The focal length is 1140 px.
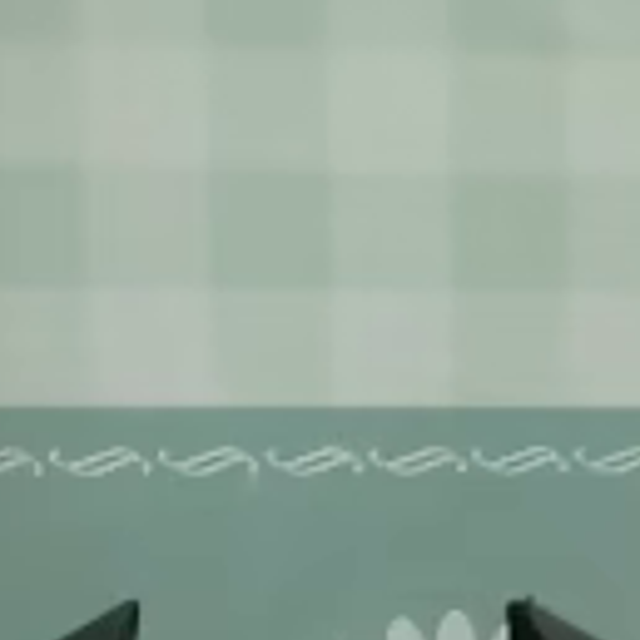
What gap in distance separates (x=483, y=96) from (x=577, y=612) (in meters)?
0.18

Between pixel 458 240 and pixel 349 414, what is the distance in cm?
7.1

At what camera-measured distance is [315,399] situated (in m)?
0.39

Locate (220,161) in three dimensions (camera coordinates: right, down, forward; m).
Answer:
(-0.033, -0.053, 0.385)

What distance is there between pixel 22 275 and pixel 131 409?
0.187ft

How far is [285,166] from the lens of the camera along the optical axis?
38.8cm

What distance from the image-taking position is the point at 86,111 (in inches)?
14.97

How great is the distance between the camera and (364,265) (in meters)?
0.39

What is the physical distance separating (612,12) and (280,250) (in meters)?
0.14

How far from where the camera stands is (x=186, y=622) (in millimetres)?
385

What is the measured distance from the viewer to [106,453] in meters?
0.38

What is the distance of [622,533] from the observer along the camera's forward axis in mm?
401

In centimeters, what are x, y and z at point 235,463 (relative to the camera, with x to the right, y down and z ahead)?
(-2.9, 4.9, 38.7)

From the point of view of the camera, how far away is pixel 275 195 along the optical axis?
1.271 feet

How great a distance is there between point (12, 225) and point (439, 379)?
0.15 metres

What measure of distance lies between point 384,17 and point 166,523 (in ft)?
0.61

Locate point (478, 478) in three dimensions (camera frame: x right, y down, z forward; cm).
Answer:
(5.6, 5.6, 39.6)

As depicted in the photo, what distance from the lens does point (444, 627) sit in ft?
1.29
